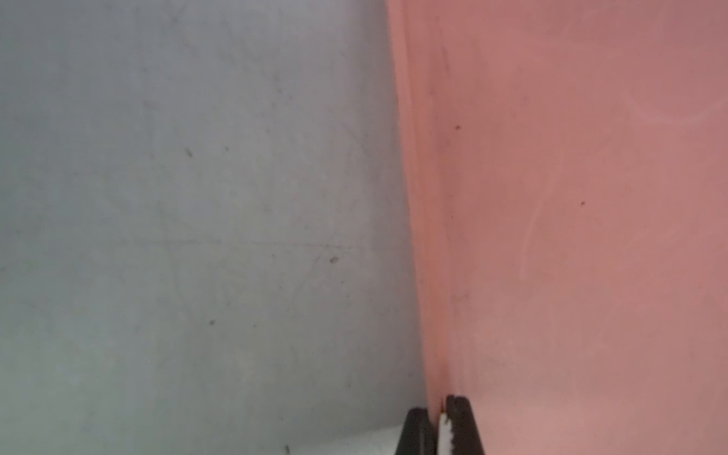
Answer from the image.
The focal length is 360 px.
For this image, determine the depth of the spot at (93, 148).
8.2 cm
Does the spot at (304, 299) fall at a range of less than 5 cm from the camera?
no
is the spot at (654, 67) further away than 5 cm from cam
yes
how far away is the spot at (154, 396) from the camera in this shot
9.5 cm
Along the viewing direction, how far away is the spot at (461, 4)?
7.6 cm
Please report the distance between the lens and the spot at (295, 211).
8.6 cm
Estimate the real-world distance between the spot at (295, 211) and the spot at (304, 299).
2.0 cm
